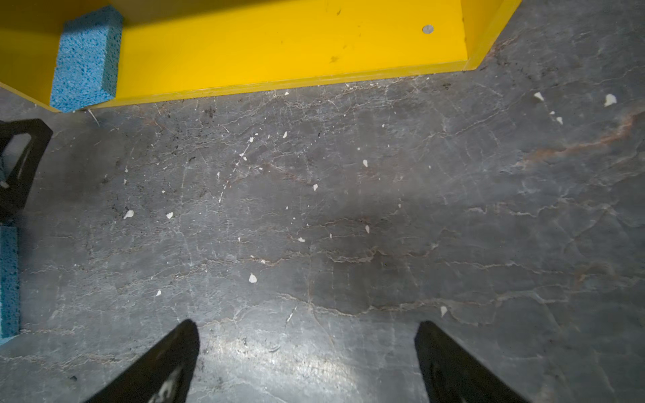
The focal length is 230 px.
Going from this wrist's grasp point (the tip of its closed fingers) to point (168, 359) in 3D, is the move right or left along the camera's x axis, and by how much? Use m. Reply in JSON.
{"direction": "left", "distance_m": 0.047}

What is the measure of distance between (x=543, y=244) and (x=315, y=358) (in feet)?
0.63

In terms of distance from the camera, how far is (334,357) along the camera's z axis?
0.18 meters

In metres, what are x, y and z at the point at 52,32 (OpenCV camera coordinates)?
(-0.329, -0.203, 0.287)

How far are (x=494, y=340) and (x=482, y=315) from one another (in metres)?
0.02

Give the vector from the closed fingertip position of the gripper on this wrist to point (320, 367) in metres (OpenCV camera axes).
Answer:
(0.007, 0.073, 0.086)

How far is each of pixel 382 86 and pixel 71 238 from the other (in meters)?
0.37

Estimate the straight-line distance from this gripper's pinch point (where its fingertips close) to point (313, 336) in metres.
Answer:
0.10

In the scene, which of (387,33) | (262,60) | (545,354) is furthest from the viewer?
(262,60)

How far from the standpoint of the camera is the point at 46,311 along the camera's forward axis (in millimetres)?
241

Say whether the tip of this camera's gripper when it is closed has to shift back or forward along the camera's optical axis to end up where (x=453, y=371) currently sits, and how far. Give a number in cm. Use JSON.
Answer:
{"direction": "back", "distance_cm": 2.3}

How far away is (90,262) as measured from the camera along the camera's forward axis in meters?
0.24

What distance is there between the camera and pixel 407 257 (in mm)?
185

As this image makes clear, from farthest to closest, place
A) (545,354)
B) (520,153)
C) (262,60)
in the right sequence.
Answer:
(262,60)
(520,153)
(545,354)

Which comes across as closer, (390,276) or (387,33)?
(390,276)

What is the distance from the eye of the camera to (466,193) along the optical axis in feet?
0.61

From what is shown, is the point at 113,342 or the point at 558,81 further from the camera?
the point at 113,342

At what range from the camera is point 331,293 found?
0.19 metres

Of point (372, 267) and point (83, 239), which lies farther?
point (83, 239)

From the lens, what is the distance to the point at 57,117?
0.984 feet

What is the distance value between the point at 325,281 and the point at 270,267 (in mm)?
51

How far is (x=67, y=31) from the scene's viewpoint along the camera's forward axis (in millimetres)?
290

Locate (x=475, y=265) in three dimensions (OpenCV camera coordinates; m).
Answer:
(0.128, 0.046, 0.175)

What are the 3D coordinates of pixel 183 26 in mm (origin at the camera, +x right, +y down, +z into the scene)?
(-153, -197, 272)

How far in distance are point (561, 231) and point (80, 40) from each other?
0.53 m

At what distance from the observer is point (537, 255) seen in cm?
16.9

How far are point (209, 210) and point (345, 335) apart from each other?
16.6 centimetres
